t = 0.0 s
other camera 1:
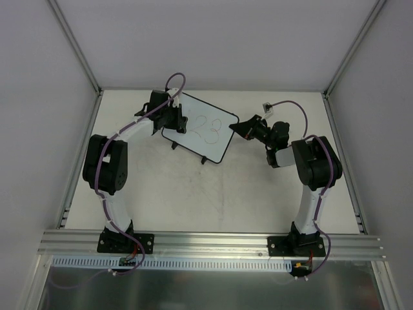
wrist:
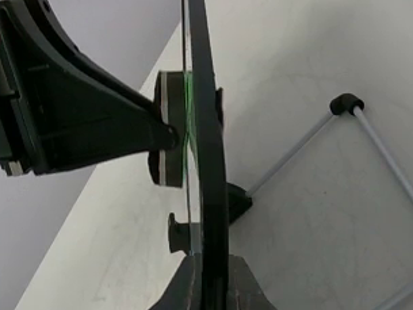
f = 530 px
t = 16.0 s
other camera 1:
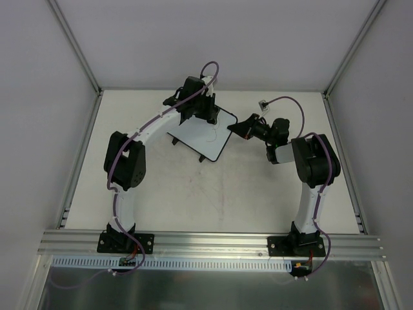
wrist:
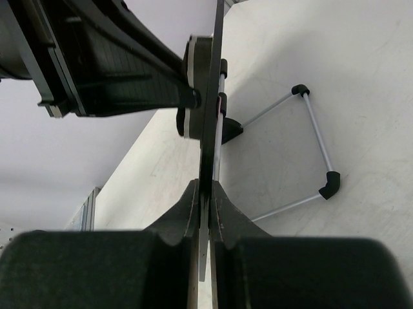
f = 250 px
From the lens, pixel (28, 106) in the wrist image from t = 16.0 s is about 67.0 cm away.
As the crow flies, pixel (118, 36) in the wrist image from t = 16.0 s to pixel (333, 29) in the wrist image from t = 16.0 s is 29.8 cm.
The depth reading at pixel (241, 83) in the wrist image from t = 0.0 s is 50.3 cm.
